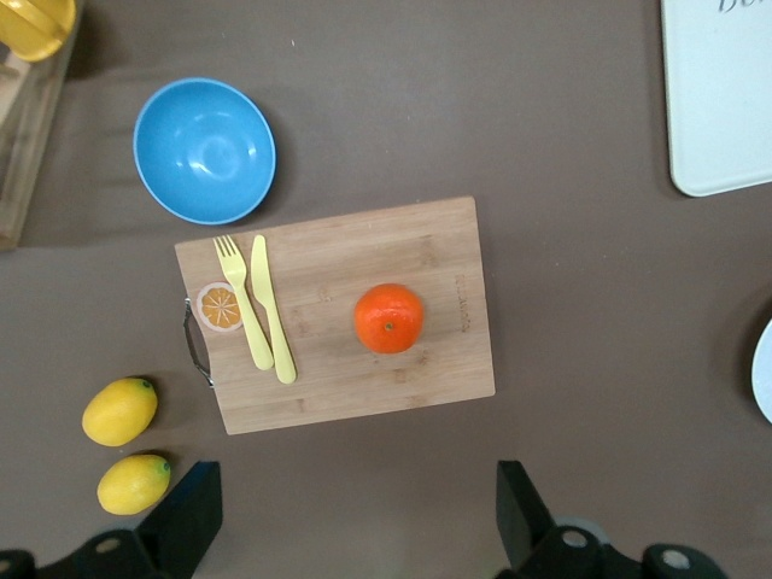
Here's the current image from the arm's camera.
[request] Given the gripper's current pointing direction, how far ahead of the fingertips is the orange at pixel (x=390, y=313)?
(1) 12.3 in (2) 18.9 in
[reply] 1
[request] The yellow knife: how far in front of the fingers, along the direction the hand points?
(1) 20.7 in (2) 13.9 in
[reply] 2
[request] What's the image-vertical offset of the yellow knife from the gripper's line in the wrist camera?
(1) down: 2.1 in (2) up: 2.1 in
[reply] 2
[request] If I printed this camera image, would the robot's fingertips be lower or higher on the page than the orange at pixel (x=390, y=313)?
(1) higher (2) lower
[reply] 2
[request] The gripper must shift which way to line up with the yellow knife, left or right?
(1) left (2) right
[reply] 1
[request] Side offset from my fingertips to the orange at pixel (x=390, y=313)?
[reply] right: 0.4 in
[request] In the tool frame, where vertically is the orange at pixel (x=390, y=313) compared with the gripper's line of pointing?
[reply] up: 0.6 in
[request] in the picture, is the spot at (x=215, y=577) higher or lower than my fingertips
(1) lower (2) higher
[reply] 1
